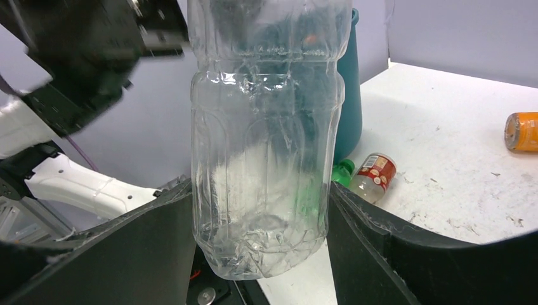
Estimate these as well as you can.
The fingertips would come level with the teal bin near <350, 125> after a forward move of 297 millimetres.
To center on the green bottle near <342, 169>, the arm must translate right.
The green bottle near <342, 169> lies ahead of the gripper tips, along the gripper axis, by 227 millimetres.
